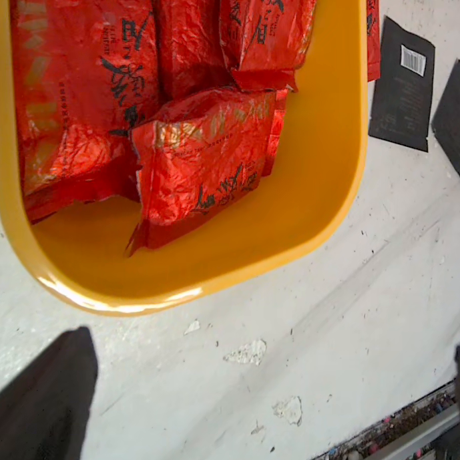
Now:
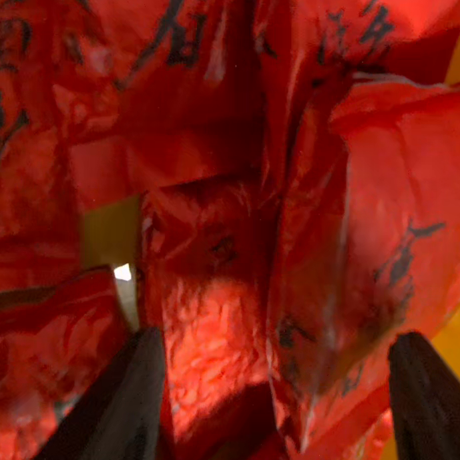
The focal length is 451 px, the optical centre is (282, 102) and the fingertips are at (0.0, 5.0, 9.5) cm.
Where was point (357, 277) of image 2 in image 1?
out of view
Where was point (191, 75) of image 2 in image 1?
out of view
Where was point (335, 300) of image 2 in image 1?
out of view
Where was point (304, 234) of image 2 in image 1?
out of view
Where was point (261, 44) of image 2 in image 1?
out of view
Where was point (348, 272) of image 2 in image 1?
out of view
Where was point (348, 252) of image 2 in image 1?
out of view
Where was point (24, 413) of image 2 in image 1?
[107, 20]
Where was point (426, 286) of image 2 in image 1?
out of view
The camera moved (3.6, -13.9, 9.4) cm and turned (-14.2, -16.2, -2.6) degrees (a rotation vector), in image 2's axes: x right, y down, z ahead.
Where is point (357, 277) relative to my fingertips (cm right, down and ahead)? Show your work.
In image 1: out of view, so can't triangulate
Depth by eye ≈ 8.0 cm
Right of the camera ≈ 1.3 cm
Down from the camera ≈ 2.9 cm
Offset = (right, down, depth) − fingertips = (1.3, 2.9, 8.0) − (0.0, 5.0, 9.5) = (1.3, -2.1, -1.5) cm
Would closing now pinch that exact spot? no
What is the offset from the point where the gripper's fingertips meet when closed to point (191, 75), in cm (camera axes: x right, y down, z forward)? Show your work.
In image 1: out of view, so can't triangulate
Depth by eye ≈ 7.5 cm
Right of the camera = (x − centre x) × depth / focal length = (191 − 282) × 7.5 / 451 = -1.5 cm
Down from the camera = (y − centre y) × depth / focal length = (75 − 102) × 7.5 / 451 = -0.4 cm
Offset = (right, down, depth) − fingertips = (-1.5, -0.4, 7.5) − (0.0, 5.0, 9.5) = (-1.5, -5.4, -2.0) cm
Would closing now pinch that exact spot? no
